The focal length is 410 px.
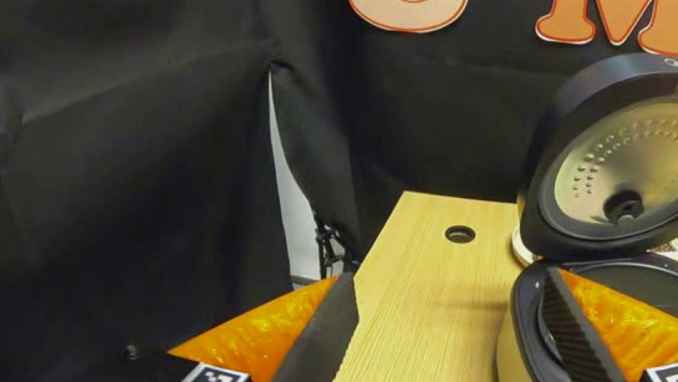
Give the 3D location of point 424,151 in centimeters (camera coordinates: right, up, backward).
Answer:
(19.4, 10.1, -88.1)

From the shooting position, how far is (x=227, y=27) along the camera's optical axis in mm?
789

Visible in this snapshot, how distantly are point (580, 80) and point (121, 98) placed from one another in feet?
2.152

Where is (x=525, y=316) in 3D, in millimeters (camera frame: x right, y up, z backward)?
(164, -144, -332)

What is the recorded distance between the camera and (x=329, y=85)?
95.2 cm

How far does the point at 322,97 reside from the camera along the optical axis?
38.20 inches

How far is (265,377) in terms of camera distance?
9.5 centimetres

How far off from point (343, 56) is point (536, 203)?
709 millimetres

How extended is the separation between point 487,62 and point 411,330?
0.582 m

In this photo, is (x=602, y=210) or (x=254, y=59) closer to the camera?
(x=602, y=210)

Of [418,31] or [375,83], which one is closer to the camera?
[418,31]

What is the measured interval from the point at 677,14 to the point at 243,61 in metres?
0.943

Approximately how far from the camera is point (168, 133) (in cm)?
69.8

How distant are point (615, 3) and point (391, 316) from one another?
745mm

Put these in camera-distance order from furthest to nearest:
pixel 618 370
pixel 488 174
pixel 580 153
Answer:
1. pixel 488 174
2. pixel 580 153
3. pixel 618 370

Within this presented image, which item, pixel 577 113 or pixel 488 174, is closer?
pixel 577 113

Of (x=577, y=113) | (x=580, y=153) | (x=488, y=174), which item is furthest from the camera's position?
(x=488, y=174)

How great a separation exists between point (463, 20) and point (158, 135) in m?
0.641

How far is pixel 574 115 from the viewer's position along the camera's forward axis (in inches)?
9.58

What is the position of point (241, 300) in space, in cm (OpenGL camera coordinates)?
(-27.2, -33.9, -102.1)

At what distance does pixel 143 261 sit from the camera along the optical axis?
689 mm

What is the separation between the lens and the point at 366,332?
0.520 meters

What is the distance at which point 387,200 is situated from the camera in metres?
1.093
